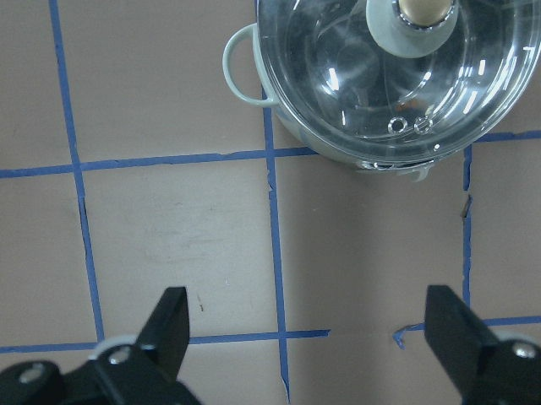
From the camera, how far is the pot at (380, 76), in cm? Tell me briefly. In camera coordinates, the pot at (380, 76) has a depth of 41.8 centimeters.
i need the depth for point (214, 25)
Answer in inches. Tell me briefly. The camera sees point (214, 25) at a depth of 17.9 inches.
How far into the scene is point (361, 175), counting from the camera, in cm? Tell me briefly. The z-distance from the camera to point (361, 175) is 48.2 centimeters.
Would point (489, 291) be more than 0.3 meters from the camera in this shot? Yes
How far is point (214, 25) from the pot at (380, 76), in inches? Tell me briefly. The distance of point (214, 25) from the pot at (380, 76) is about 7.8 inches.
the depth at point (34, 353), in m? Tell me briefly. The distance from the camera to point (34, 353) is 0.520 meters.
